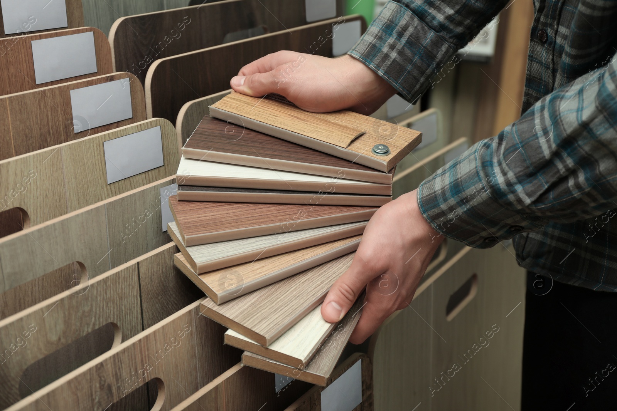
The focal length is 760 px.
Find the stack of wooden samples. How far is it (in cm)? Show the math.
Location: (279, 223)
Edge pixels: (262, 368), (294, 107)
Size in pixels = sqrt((294 - 262)**2 + (368 - 107)**2) = 263 px
Actual size ~ 21.0 cm
Depth = focal length * actual size / size in pixels = 760 * 21.0 / 263 = 60.7 cm
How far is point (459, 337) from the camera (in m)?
0.860
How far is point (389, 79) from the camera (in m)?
0.689
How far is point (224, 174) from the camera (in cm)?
60.3
